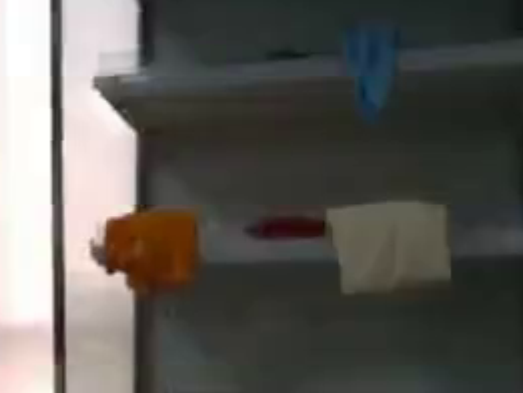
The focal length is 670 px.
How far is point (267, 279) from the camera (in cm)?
159.6
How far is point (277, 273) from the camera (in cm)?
158.9
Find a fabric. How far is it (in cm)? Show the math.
Location: (387, 235)
Opposite edges: (336, 252), (448, 240)
Size in the image = √((448 - 336)² + (252 - 240)²) = 113 px
Real size ≈ 19.3 cm
Distance = focal length · real size / size in the image = 670 · 19.3 / 113 = 114.4 cm
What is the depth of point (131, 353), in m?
1.63
